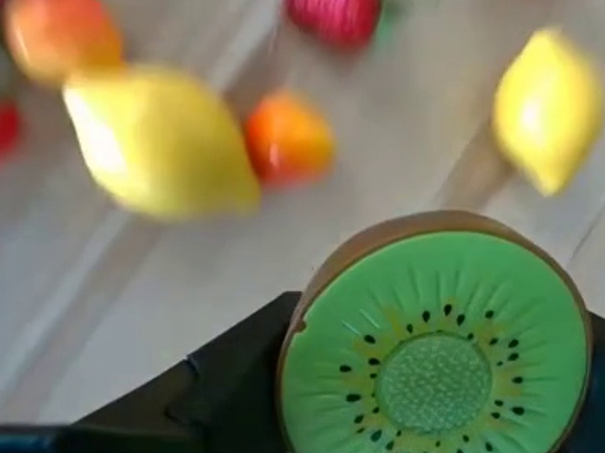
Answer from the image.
In reality, the yellow lemon at <156, 125> is 1.7 inches wide.
When the yellow lemon at <156, 125> and the strawberry at <330, 4> are compared by distance to the camera, the closer is the yellow lemon.
